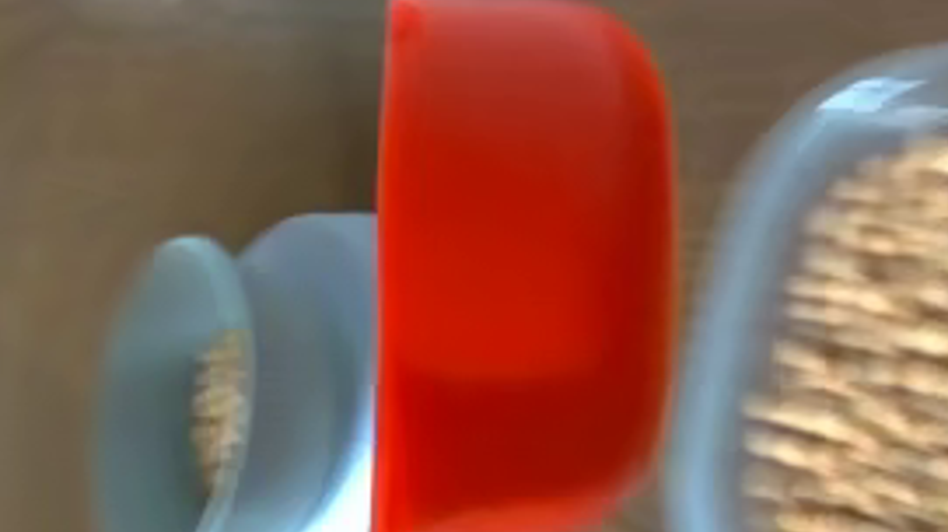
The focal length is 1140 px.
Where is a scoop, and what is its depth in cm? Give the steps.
Location: (522, 138)
Opposite edges: (380, 355), (667, 363)
Apparent size = sqrt((667 - 380)**2 + (363 - 355)**2) = 287 px
True size ~ 2.8 cm
Distance from the camera = focal length * true size / apparent size = 1140 * 2.8 / 287 = 11.1 cm
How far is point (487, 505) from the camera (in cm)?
10.3
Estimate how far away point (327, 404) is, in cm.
36.9
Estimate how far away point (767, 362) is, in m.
0.218
